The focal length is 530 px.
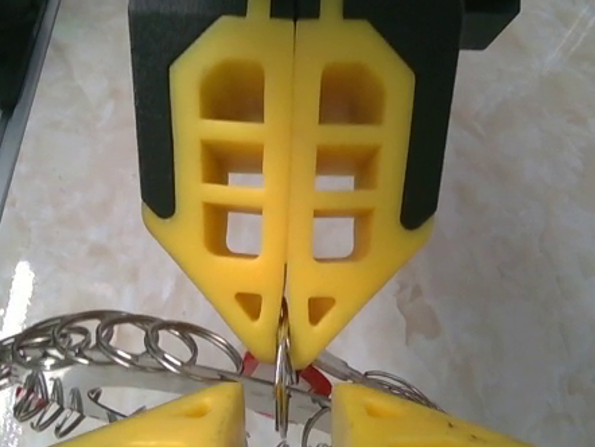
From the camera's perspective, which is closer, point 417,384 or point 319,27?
point 319,27

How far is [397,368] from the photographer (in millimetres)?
338

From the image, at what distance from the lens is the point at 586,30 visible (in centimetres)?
56.5

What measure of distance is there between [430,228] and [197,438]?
5.0 centimetres

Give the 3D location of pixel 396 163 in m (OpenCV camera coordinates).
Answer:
(0.016, -0.010, 0.088)

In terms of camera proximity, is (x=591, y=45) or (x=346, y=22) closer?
(x=346, y=22)

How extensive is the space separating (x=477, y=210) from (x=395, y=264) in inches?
13.47

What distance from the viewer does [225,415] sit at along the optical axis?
0.08 m

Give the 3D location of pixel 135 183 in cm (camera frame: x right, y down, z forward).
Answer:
(-11.6, -2.8, 37.5)

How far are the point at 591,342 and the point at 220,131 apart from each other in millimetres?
370

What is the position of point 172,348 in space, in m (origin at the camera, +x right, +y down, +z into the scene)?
(-0.075, 0.075, 0.321)

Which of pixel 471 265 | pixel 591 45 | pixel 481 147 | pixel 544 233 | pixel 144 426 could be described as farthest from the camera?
pixel 591 45

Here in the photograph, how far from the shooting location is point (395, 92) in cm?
8.5

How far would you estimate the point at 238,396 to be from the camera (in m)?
0.09

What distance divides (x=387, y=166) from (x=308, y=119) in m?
0.01

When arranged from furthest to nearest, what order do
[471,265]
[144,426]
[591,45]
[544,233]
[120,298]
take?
[591,45], [544,233], [471,265], [120,298], [144,426]

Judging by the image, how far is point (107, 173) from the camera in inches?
14.80

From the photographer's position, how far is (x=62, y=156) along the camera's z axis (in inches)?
14.81

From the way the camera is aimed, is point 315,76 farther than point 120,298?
No

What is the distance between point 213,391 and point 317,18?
0.06 metres

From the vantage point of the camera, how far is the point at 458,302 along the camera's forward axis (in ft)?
1.21

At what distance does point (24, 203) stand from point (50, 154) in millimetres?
44

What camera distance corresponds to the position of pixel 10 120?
391 millimetres
